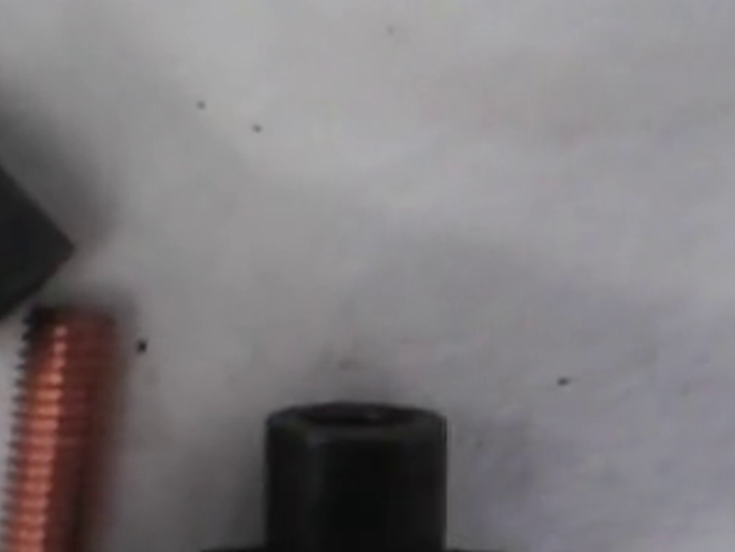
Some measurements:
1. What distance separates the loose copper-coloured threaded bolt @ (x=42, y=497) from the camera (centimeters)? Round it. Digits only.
12
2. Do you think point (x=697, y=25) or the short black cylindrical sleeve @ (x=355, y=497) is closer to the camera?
short black cylindrical sleeve @ (x=355, y=497)
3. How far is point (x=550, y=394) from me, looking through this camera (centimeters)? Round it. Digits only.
13
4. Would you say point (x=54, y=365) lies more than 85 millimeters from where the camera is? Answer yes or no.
yes
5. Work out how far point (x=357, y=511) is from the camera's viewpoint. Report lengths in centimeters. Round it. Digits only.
11
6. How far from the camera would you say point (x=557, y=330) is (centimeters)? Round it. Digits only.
13
